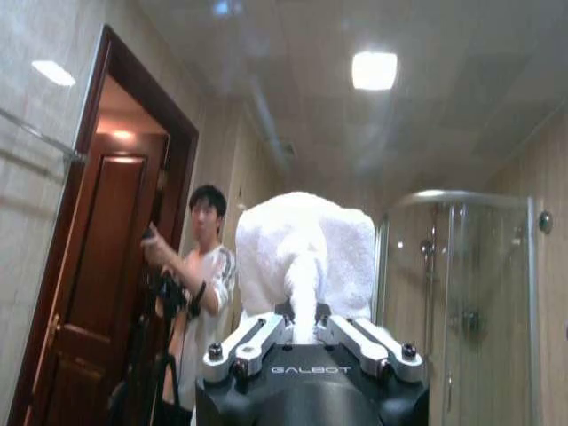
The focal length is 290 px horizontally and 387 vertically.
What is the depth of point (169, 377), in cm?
135.8
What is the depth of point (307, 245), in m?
0.216
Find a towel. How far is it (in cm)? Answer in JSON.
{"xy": [306, 256], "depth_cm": 21.0}
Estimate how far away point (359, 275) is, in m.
0.243
